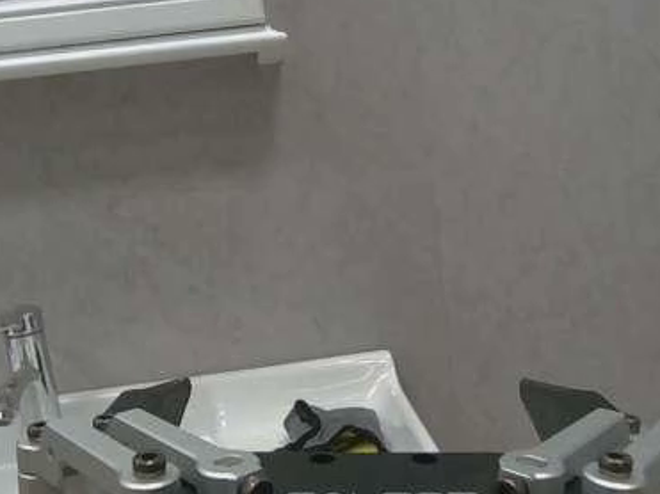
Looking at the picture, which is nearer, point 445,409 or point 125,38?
point 125,38

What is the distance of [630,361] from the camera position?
0.915 metres

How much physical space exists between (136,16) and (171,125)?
0.152 metres

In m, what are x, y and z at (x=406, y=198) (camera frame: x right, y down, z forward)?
(0.094, -0.061, 0.861)

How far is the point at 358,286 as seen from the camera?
866mm

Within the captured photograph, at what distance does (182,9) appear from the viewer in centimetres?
70.0

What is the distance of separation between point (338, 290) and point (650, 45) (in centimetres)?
49.9

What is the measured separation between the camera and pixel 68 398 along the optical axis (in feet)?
2.702

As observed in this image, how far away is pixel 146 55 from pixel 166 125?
0.413ft

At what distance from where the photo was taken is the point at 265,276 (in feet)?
2.792

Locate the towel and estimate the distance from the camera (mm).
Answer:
(331, 423), 687 mm

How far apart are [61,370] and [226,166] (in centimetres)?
31.8

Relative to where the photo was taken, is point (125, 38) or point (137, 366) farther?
point (137, 366)

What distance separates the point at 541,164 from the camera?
2.868 feet

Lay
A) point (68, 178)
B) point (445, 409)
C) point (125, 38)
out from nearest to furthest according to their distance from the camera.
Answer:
1. point (125, 38)
2. point (68, 178)
3. point (445, 409)

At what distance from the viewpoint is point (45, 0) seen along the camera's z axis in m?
0.698

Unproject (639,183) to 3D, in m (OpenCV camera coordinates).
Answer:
(0.395, -0.081, 0.890)

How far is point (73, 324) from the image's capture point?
32.73 inches
